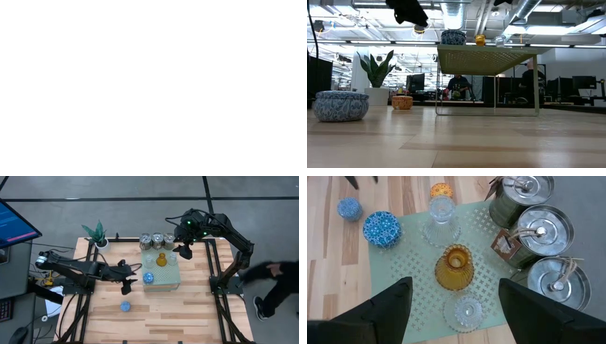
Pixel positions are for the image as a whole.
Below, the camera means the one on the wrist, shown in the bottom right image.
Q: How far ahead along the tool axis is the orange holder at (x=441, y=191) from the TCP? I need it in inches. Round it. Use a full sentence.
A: In the pointing direction, the distance still to close between the jaws and the orange holder at (x=441, y=191) is 17 in.
